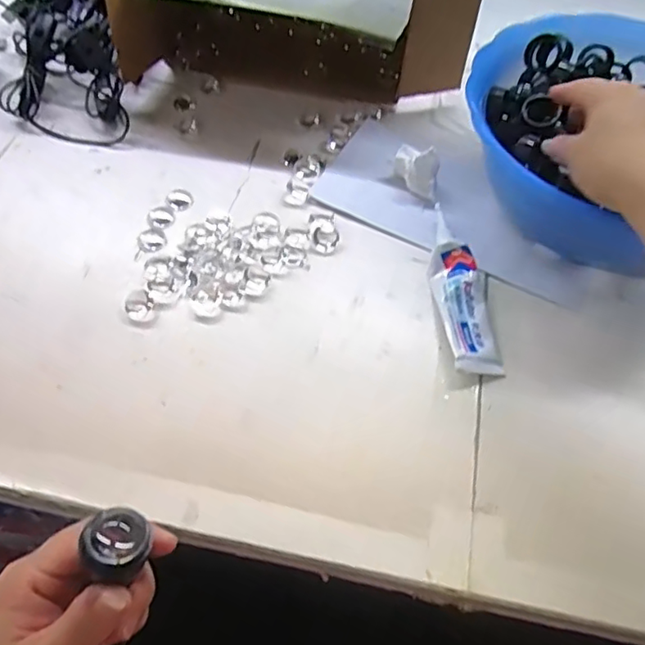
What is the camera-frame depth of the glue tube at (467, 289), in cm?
42.8
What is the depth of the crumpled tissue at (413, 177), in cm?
48.7
